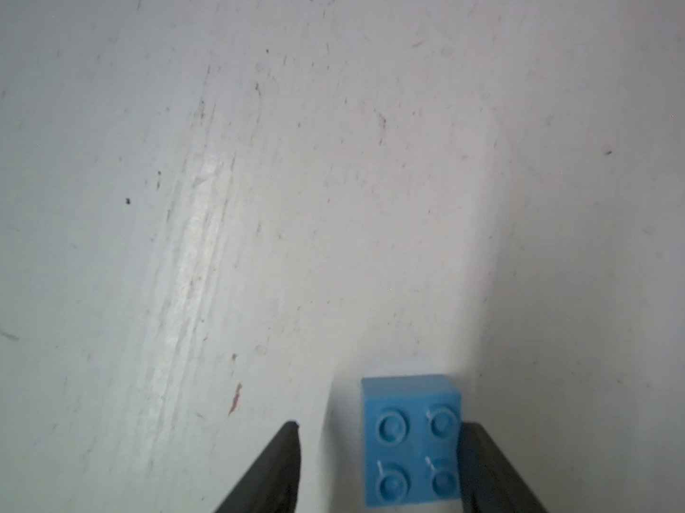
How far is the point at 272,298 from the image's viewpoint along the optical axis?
121 mm

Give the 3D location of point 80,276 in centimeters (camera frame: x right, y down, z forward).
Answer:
(-8.9, 0.7, 12.1)

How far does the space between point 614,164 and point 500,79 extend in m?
0.059

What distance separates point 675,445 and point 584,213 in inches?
3.87

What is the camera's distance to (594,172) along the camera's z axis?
0.124 m

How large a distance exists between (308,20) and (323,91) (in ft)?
0.086

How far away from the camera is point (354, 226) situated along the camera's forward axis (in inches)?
4.81

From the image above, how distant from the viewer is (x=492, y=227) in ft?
0.402

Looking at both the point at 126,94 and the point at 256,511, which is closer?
the point at 256,511

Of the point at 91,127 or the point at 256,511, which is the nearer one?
the point at 256,511

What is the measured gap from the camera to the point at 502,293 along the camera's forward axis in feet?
0.398

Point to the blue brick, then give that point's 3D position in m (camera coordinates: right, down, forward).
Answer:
(411, 441), at (0.022, 0.053, 0.096)

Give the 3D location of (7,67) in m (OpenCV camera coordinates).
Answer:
(-0.114, -0.061, 0.124)

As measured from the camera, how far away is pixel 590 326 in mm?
121

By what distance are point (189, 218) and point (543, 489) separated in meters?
0.166

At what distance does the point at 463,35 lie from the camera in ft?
0.414

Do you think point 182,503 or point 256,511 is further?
point 182,503

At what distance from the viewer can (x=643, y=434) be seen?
119mm
